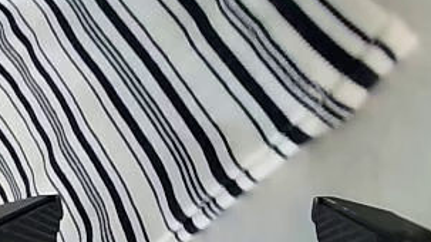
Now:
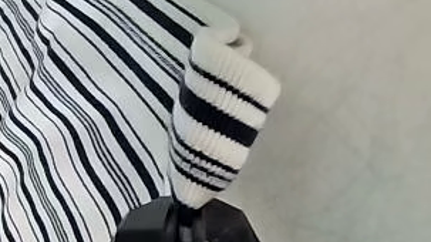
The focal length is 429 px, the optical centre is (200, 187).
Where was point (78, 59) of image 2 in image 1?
out of view
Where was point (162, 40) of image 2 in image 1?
out of view
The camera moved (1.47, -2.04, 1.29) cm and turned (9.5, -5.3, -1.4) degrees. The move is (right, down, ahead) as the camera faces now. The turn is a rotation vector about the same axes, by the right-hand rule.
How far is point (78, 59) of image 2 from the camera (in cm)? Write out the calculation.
Match in image 1: out of view, so can't triangulate
Depth by eye ≈ 17.8 cm
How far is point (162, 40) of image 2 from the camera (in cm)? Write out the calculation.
Match in image 1: out of view, so can't triangulate
Depth by eye ≈ 14.6 cm
